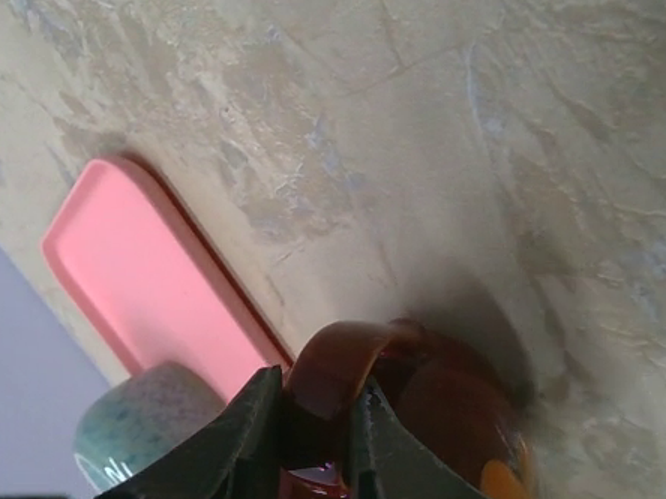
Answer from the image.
For the spot at pixel [506, 375] versus the spot at pixel [86, 346], closer to the camera is the spot at pixel [506, 375].
Measured in 3D, the distance from the spot at pixel [284, 351] to the spot at pixel [506, 375] is 133 mm.
The distance between the lens and the spot at pixel [284, 351] is 310 mm.
Out of the spot at pixel [45, 340] and the spot at pixel [261, 18], the one further from the camera is the spot at pixel [45, 340].
The camera sees the spot at pixel [260, 35] at a depth of 201 mm.
The estimated depth of the spot at pixel [539, 348] from the camera is 194 mm.
The real-world distance between the spot at pixel [260, 35] and the spot at pixel [86, 346] is approximately 467 mm.
